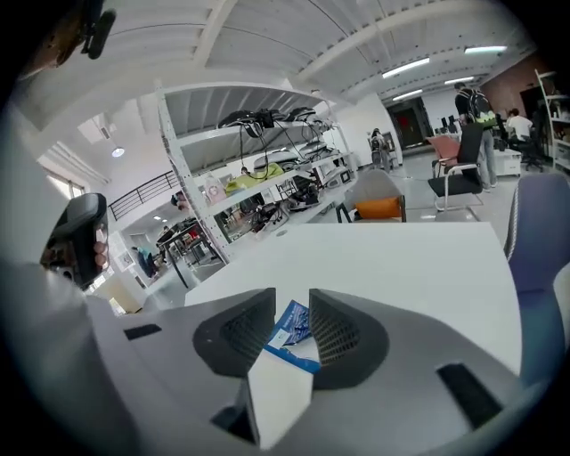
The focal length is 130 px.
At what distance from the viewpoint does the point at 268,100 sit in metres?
1.125

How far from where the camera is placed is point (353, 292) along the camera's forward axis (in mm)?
219

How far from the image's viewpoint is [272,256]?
0.486m

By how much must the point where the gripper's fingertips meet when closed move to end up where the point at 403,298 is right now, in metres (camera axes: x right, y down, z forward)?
(0.192, 0.072, 0.054)

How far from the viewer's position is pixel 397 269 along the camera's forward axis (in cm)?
21.2

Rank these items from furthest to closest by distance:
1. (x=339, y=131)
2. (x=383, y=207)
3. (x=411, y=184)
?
(x=411, y=184) → (x=339, y=131) → (x=383, y=207)

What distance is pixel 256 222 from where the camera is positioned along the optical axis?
1238mm

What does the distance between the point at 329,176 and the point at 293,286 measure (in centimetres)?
177.4

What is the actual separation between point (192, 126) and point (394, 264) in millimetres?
1682

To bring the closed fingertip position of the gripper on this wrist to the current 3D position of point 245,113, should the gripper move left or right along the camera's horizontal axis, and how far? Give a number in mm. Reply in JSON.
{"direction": "left", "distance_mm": 325}

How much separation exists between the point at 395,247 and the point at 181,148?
3.322 feet

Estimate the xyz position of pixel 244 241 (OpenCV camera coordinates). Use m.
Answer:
(-0.390, 0.174, 1.135)

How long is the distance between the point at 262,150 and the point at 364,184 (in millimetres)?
1218

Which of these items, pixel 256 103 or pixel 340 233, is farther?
pixel 256 103

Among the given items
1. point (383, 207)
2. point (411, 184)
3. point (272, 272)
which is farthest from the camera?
point (411, 184)

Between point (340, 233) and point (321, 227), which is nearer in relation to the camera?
point (340, 233)

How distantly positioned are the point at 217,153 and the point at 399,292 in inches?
52.35

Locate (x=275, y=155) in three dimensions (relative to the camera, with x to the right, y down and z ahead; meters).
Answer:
(-0.119, -0.597, 1.123)

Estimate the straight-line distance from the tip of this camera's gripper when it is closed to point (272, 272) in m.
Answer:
0.304

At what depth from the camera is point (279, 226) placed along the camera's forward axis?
41.75 inches

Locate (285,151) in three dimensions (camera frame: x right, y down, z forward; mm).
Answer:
(-32, -650, 1157)

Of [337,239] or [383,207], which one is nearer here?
[337,239]

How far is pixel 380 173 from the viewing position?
2.983 feet

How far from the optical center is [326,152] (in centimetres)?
147.3

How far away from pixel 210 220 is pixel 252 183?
0.394 meters

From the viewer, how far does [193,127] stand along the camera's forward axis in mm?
983

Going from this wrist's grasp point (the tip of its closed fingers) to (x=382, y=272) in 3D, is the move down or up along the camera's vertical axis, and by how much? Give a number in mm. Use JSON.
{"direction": "down", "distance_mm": 47}
